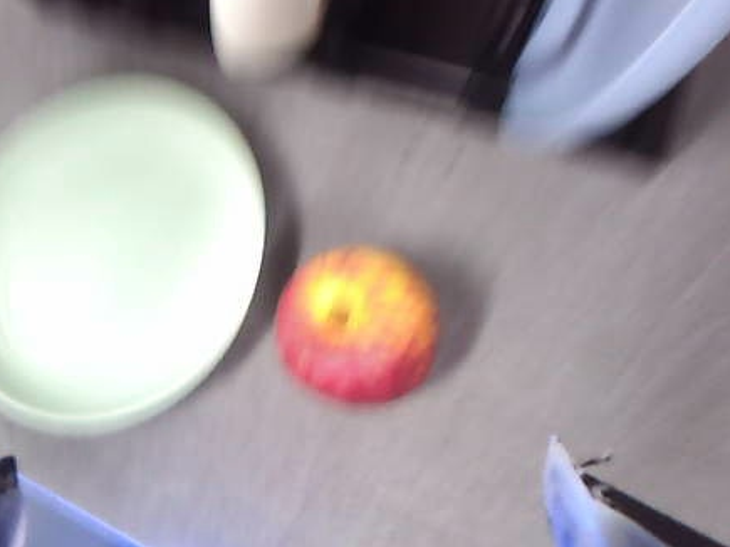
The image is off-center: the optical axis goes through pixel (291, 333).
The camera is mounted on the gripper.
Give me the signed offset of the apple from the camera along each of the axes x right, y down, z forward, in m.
[0.029, -0.010, 0.332]
